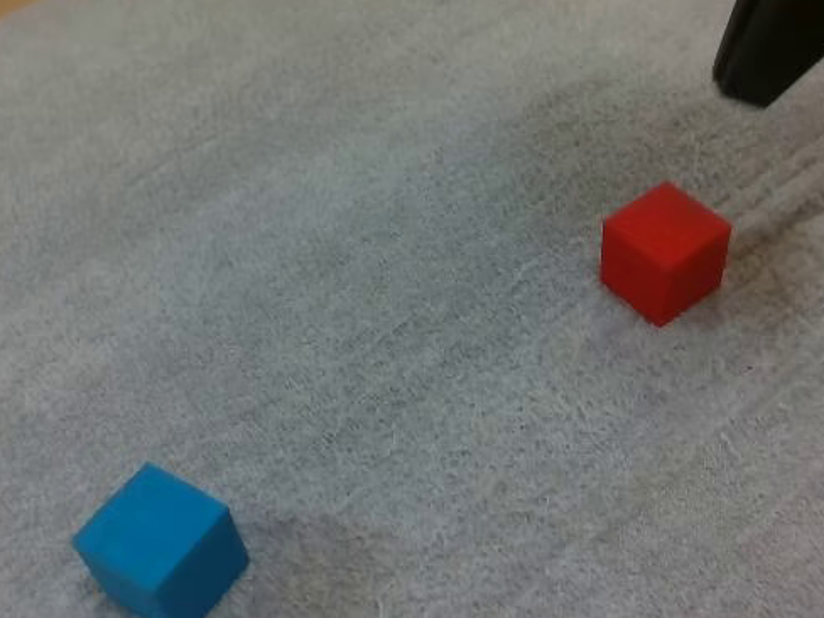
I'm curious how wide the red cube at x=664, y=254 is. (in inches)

1.5 in

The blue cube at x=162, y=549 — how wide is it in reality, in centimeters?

3.5 cm

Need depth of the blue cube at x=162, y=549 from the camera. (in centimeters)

23.3 cm

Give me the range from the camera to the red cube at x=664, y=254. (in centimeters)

28.3 cm

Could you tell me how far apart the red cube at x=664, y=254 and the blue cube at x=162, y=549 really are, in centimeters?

15.1 cm

